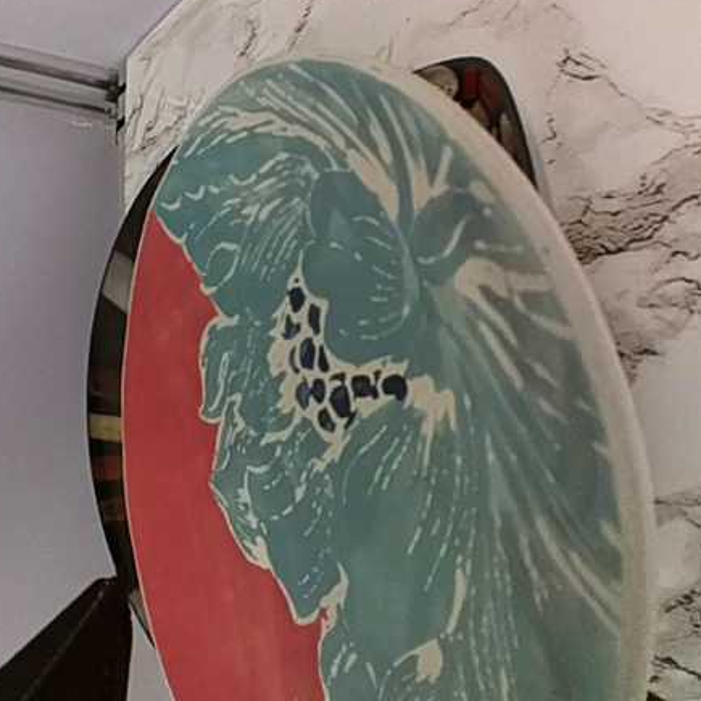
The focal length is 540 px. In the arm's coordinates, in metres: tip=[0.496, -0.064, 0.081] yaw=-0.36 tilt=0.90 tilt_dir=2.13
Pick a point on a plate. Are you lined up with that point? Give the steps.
Plate: at (387, 487)
Going straight down, the gripper lands at: (402, 560)
Gap right in the image ≈ -0.006 m
Gap up in the image ≈ 0.016 m
Image right, in the arm's axes = (cos(yaw), sin(yaw)) = (cos(-0.36), sin(-0.36)) = (0.936, -0.352)
Image up, in the arm's axes = (-sin(yaw), cos(yaw)) = (0.352, 0.936)
Move = gap right · image right + gap up · image up = -0.006 · (0.936, -0.352) + 0.016 · (0.352, 0.936) = (0.000, 0.017) m
New position = tip + move = (0.496, -0.064) + (0.000, 0.017) = (0.496, -0.047) m
Length of the move = √(0.000² + 0.017²) = 0.017 m
Lined up (within 0.02 m)? 0.017 < 0.02, so yes
